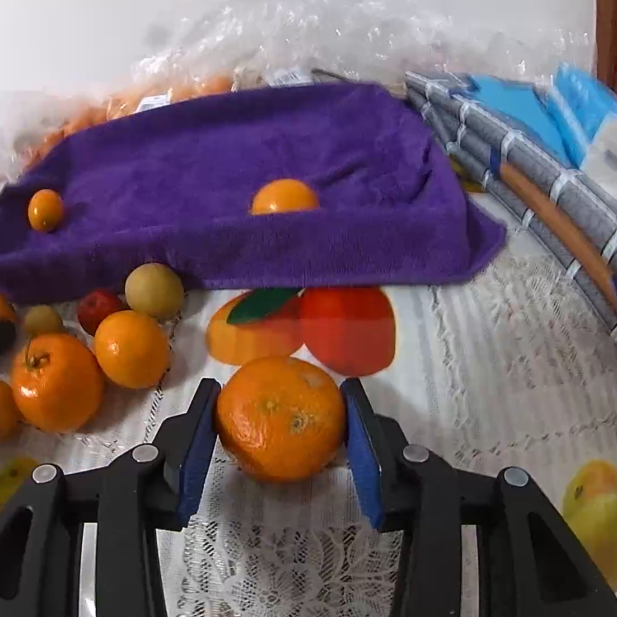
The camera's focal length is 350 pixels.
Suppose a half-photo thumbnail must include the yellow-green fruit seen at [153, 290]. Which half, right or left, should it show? Left
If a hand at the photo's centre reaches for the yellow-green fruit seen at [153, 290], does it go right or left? Left
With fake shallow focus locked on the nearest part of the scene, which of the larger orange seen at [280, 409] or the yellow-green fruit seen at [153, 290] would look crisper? The larger orange
